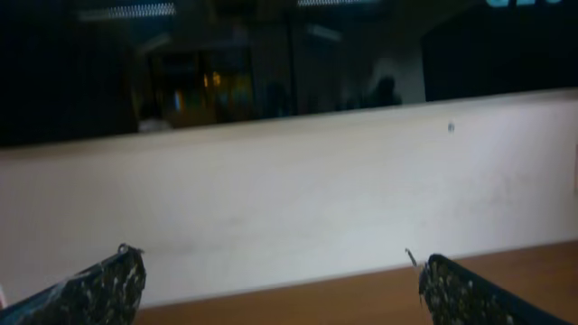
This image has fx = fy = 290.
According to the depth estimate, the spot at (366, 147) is sixty-nine centimetres from the camera.
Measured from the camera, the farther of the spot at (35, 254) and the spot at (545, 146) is the spot at (545, 146).
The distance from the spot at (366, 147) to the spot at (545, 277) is forty-seven centimetres.
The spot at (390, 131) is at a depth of sixty-nine centimetres.
